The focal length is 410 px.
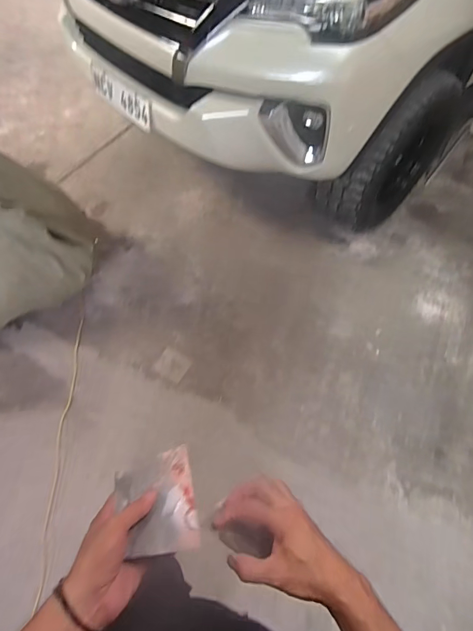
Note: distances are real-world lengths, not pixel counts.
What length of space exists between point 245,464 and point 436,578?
0.67m

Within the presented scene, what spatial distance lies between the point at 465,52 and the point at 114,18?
1.40 m

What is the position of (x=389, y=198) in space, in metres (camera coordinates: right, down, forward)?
(0.801, -0.613, 2.127)

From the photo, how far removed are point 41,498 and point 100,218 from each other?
127.8cm

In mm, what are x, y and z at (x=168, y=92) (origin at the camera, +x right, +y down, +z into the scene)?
(-236, -777, 1414)

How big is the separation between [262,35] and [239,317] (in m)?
1.03

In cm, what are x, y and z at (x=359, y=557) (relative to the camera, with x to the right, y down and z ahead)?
(37.4, 73.7, 123.5)

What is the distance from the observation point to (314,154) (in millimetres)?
1495

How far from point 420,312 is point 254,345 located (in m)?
0.80

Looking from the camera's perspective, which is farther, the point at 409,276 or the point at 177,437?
the point at 409,276

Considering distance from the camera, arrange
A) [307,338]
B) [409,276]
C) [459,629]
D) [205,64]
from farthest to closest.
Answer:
[409,276], [307,338], [205,64], [459,629]

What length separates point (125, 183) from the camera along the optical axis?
7.264 ft

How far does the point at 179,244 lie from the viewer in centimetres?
202.7

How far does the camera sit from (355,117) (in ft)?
4.65

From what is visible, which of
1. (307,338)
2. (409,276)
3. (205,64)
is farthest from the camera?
(409,276)

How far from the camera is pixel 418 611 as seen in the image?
1.13 meters

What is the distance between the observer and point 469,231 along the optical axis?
2.17 meters

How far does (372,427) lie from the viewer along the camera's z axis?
60.00 inches

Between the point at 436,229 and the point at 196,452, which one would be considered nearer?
the point at 196,452

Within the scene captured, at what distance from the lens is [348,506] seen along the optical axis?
136.3 cm

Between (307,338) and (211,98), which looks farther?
(307,338)

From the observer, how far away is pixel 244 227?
84.65 inches

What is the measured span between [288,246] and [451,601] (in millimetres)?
1539
